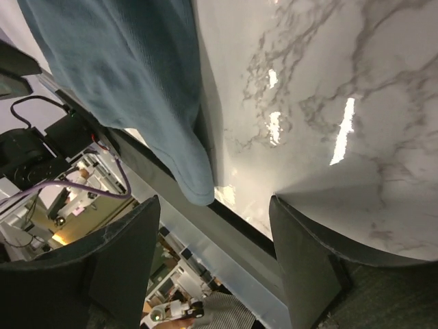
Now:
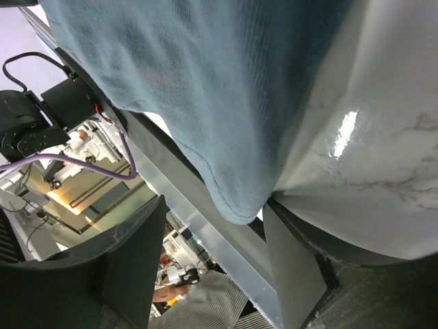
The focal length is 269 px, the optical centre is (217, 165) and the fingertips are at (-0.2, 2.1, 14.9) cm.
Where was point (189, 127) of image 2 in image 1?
[154, 131]
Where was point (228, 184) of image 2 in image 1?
[185, 170]
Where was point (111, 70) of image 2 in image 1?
[94, 95]
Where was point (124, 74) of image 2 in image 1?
[104, 97]
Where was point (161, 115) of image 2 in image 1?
[136, 128]
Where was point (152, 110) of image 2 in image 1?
[130, 125]
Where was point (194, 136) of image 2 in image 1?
[159, 138]
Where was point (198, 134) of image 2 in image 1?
[160, 136]
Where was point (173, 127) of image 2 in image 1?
[144, 133]
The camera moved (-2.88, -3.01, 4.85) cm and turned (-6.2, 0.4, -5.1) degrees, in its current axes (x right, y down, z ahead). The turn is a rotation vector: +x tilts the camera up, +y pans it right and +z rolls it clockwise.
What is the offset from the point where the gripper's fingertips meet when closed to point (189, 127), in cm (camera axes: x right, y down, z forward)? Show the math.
Same point in image 1: (154, 131)
Lens distortion: small
Without the rotation = (154, 131) rotated by (6.2, -0.4, 5.1) degrees = (155, 95)
Disparity in x = 155 − 189 = -34 px
Pixels from centre = 155 − 217 = -62 px
Depth = (focal length × move right − pixels from centre × move ahead) ÷ disparity = (269 × (-2.88) − (-62) × 4.85) ÷ (-34) = (-774.72 − (-300.7)) ÷ (-34) = -474.02 ÷ (-34) = 13.9 cm
Right of the camera = (x − centre x) × depth ÷ focal length = (189 − 217) × 13.9 ÷ 269 = -1.4 cm
Down from the camera = (y − centre y) × depth ÷ focal length = (127 − 165) × 13.9 ÷ 269 = -2.0 cm
Offset = (right, down, depth) − fingertips = (-1.4, -2.0, 13.9) − (-0.2, 2.1, 14.9) = (-1.2, -4.1, -1.0) cm
Between the fingers? no
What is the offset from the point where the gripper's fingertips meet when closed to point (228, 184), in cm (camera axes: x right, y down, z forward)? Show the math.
Same point in image 1: (185, 170)
Lens distortion: small
Without the rotation = (185, 170) rotated by (6.2, -0.4, 5.1) degrees = (184, 138)
Disparity in y = 138 − 184 = -46 px
Pixels from centre = 138 − 165 = -27 px
Depth = (focal length × move down − pixels from centre × move ahead) ÷ disparity = (269 × (-3.01) − (-27) × 4.85) ÷ (-46) = (-809.69 − (-130.95)) ÷ (-46) = -678.74 ÷ (-46) = 14.8 cm
Right of the camera = (x − centre x) × depth ÷ focal length = (228 − 217) × 14.8 ÷ 269 = 0.6 cm
Down from the camera = (y − centre y) × depth ÷ focal length = (184 − 165) × 14.8 ÷ 269 = 1.0 cm
Offset = (right, down, depth) − fingertips = (0.6, 1.0, 14.8) − (-0.2, 2.1, 14.9) = (0.8, -1.1, -0.1) cm
Between the fingers? maybe
